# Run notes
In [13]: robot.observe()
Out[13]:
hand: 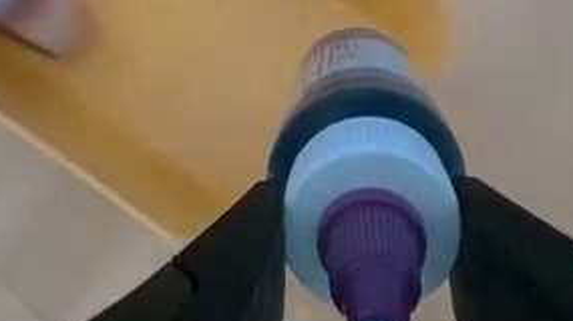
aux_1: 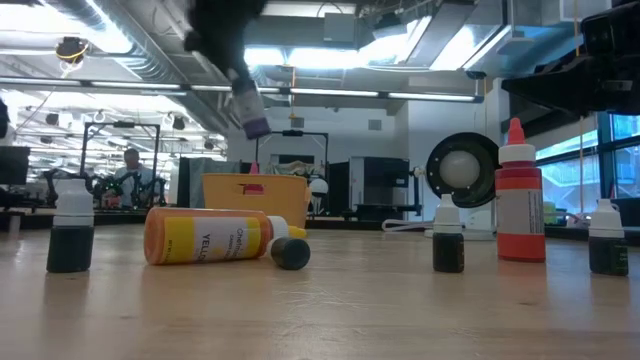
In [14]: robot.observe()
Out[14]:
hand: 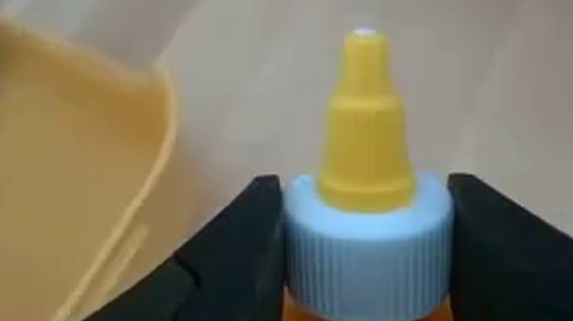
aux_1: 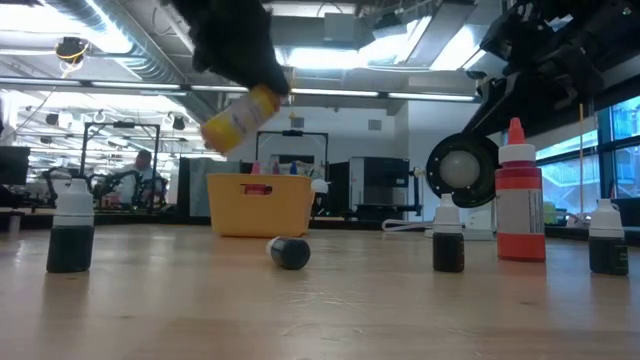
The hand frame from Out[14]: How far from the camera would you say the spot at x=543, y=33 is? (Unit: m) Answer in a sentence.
It's about 0.295 m away.
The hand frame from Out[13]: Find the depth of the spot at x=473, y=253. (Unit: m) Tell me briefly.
Close to 0.088 m.
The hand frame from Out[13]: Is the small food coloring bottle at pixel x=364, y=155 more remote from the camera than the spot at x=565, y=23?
no
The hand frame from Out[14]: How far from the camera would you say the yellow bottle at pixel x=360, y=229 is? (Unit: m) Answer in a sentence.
It's 0.090 m away.
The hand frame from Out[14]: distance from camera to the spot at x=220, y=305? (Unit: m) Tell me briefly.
Depth: 0.065 m.
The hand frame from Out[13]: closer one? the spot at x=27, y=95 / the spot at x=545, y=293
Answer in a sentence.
The spot at x=545, y=293 is nearer.
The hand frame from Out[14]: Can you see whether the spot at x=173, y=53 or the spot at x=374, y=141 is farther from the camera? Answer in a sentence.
The spot at x=173, y=53 is the farther one.
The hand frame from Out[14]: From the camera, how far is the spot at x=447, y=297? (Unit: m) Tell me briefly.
Maybe 0.097 m.
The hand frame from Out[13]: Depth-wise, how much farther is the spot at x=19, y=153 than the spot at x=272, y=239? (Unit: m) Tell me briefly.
by 0.250 m
